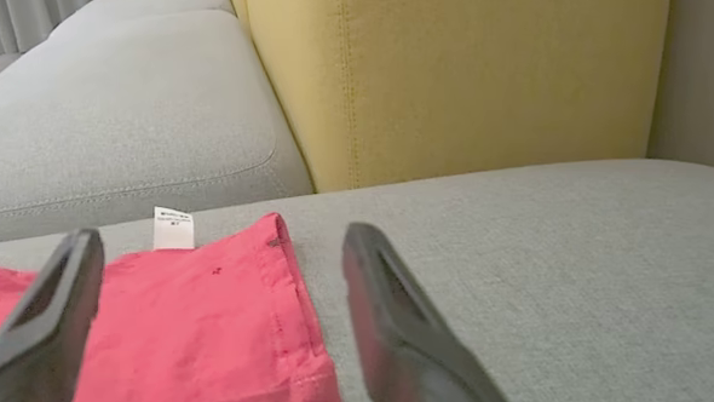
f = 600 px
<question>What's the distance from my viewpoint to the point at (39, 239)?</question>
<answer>0.415 metres</answer>
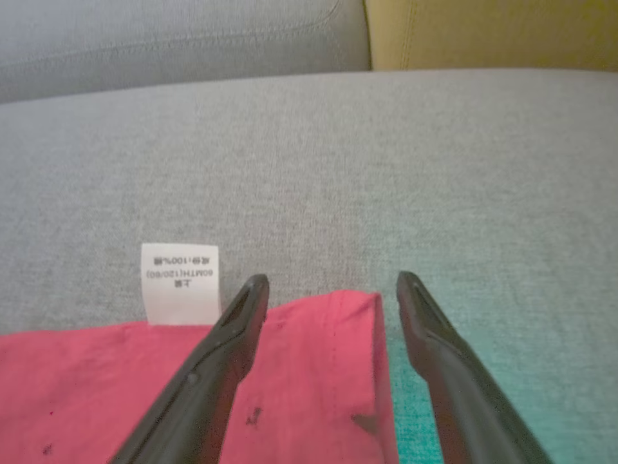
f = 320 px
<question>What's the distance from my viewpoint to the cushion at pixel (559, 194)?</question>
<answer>0.147 metres</answer>
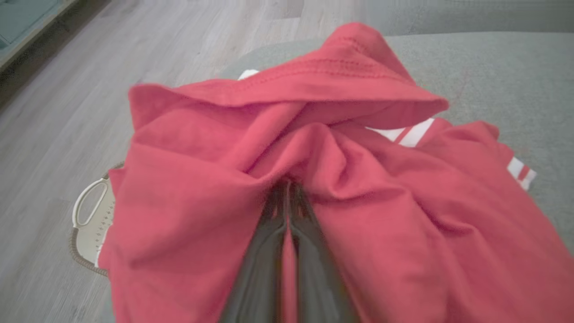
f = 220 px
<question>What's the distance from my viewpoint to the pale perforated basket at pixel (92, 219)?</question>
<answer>0.481 metres</answer>
